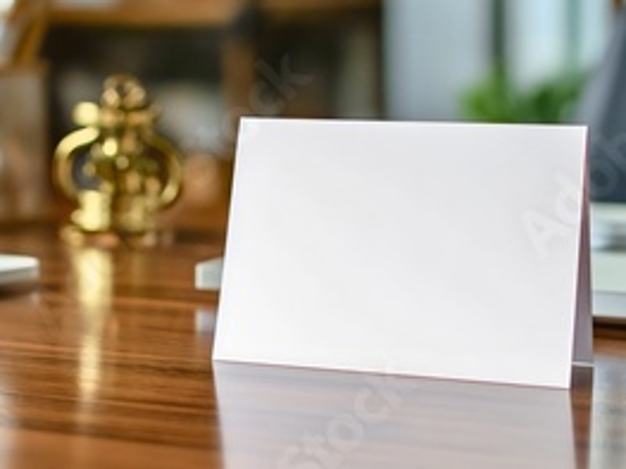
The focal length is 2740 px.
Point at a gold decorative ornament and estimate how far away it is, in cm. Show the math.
Location: (117, 167)
Endpoints: (117, 241), (120, 77)
Size in pixels = sqrt((120 - 117)**2 + (241 - 77)**2) = 164 px
Actual size ~ 10.0 cm
Distance = focal length * actual size / size in pixels = 2740 * 10.0 / 164 = 167.1 cm
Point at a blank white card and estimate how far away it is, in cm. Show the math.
Location: (410, 248)
Endpoints: (229, 244), (586, 258)
Size in pixels = sqrt((586 - 229)**2 + (258 - 244)**2) = 357 px
Actual size ~ 15.8 cm
Distance = focal length * actual size / size in pixels = 2740 * 15.8 / 357 = 121.3 cm
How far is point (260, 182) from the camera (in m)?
1.25
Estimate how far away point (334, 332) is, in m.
1.22
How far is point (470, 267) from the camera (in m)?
1.20
